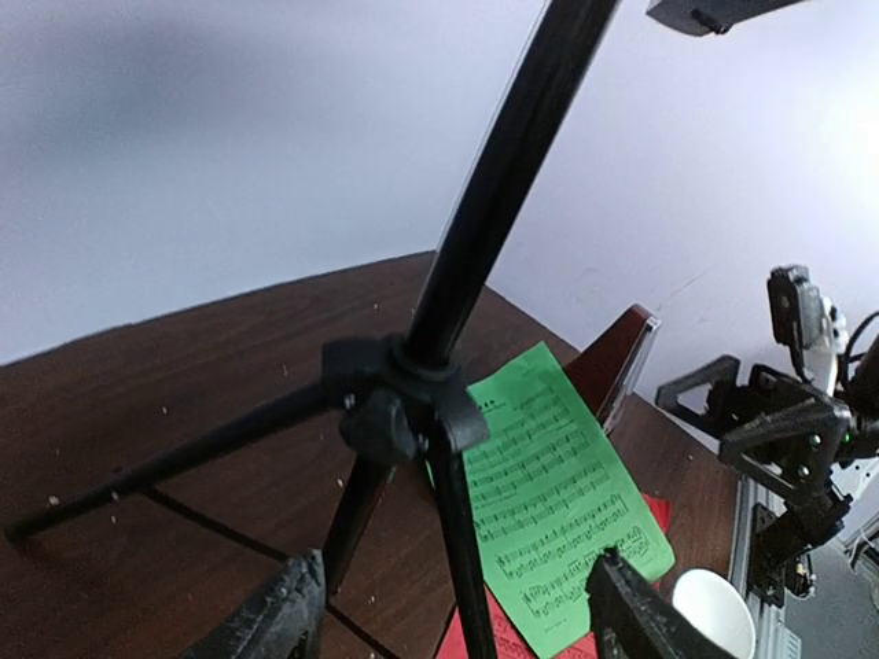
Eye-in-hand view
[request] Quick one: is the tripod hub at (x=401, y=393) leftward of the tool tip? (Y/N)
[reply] Y.
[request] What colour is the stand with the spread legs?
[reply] black
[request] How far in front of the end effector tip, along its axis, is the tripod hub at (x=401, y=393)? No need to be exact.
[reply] Approx. 0.07 m.
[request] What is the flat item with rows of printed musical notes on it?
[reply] a sheet of music
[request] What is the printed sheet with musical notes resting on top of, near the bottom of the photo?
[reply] It is lying partly on top of a red sheet on the table.
